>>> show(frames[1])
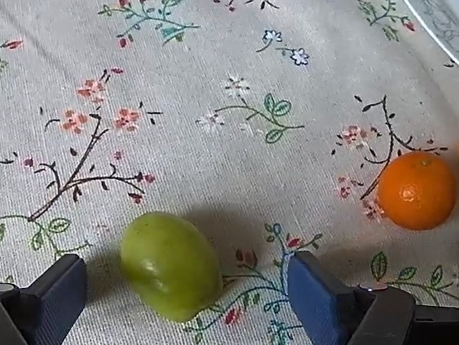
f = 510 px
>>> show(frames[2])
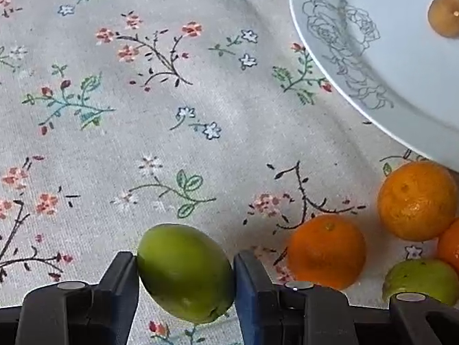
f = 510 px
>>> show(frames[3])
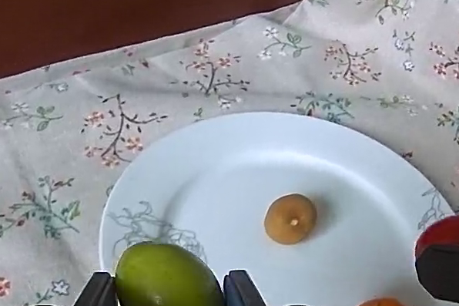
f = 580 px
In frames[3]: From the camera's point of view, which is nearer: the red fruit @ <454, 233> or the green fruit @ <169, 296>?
Going with the green fruit.
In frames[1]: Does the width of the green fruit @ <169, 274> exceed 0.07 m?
no
